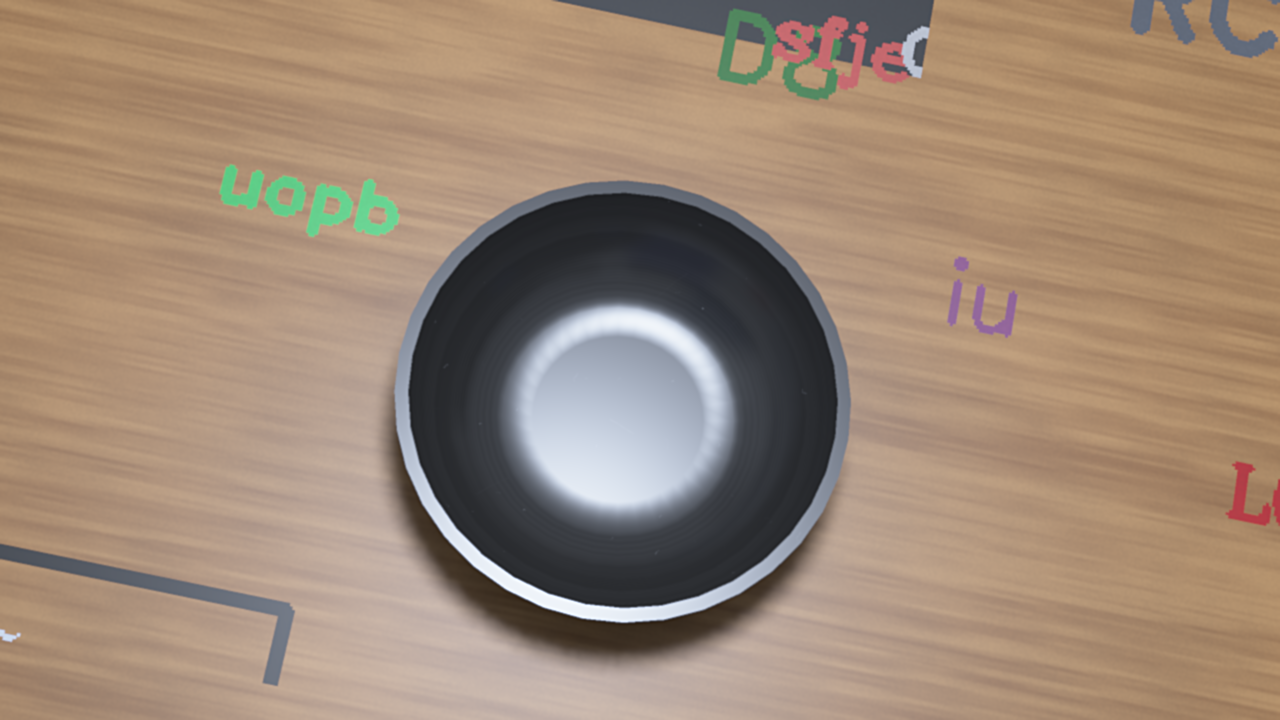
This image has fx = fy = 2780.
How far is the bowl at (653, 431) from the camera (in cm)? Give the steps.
Physical span ≈ 10.3 cm
Opposite edges: (463, 241), (782, 560)
Apparent span = √((782 − 463)² + (560 − 241)²) = 451 px
Depth = focal length × physical span / apparent span = 2780 × 10.3 / 451 = 63.5 cm
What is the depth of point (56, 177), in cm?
66.1
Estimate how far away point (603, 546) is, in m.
0.641
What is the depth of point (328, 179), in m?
0.666
